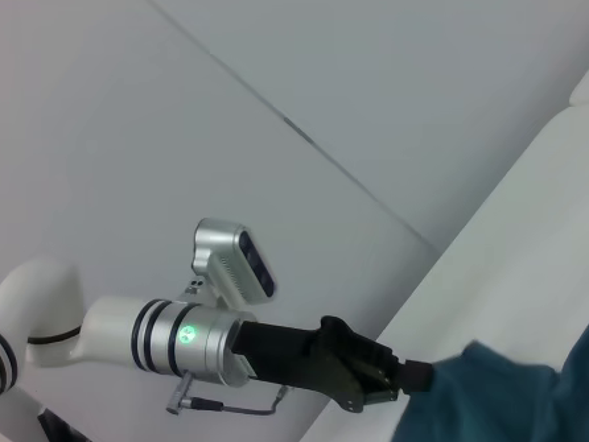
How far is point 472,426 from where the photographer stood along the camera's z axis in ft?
1.84

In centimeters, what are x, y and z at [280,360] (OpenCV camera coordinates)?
(-1.1, 10.7, 61.4)

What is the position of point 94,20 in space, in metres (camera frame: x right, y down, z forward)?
(-0.212, -0.213, 0.849)

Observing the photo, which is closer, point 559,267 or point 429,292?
point 559,267

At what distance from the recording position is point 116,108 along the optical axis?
2.841 ft

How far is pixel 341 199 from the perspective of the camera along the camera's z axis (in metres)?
0.93

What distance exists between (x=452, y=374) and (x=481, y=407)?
4.9 centimetres

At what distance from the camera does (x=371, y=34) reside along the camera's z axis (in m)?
0.90

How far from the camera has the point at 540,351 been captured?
1.946 ft

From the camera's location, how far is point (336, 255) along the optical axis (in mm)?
934

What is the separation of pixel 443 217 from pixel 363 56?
21.2 cm

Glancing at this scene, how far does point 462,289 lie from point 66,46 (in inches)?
18.93

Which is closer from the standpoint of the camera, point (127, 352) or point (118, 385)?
point (127, 352)

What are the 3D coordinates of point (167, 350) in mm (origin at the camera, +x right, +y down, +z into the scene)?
(-102, 103, 644)

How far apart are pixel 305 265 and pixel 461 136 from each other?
0.24 metres

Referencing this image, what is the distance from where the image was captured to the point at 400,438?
0.64 meters

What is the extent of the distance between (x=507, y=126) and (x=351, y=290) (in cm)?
26.8

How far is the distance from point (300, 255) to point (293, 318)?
0.244ft

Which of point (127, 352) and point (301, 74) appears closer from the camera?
point (127, 352)

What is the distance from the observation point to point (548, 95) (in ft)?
3.08

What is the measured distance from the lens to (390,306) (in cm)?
95.3
